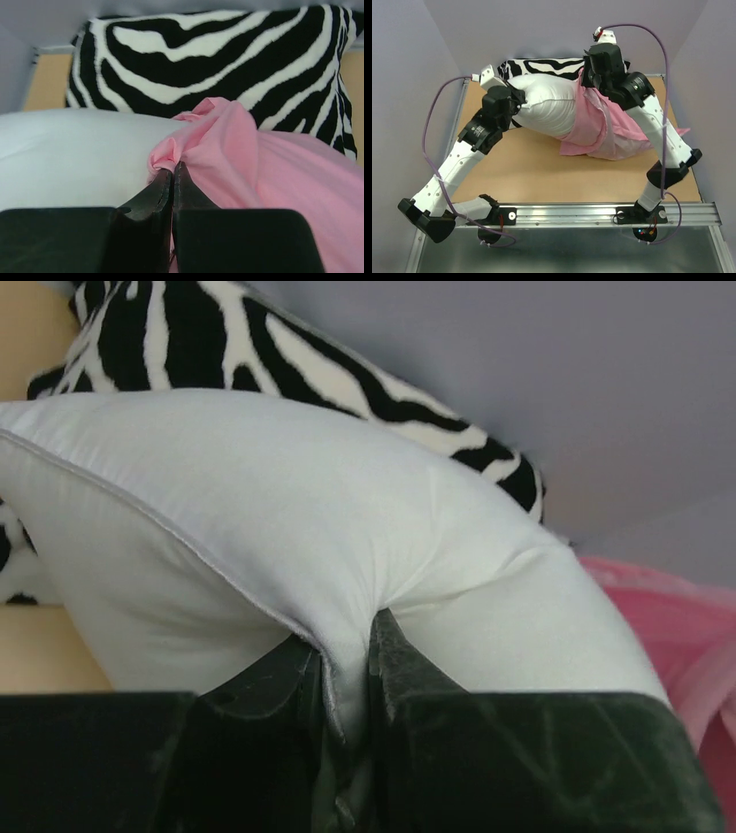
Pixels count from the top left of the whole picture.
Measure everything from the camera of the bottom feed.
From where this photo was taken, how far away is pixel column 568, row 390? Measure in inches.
23.7in
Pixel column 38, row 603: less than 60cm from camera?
Yes
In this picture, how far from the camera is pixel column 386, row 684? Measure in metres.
0.080m
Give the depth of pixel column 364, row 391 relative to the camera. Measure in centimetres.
48.5cm
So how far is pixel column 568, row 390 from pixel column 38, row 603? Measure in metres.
0.652m
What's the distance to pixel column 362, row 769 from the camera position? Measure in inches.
4.1in
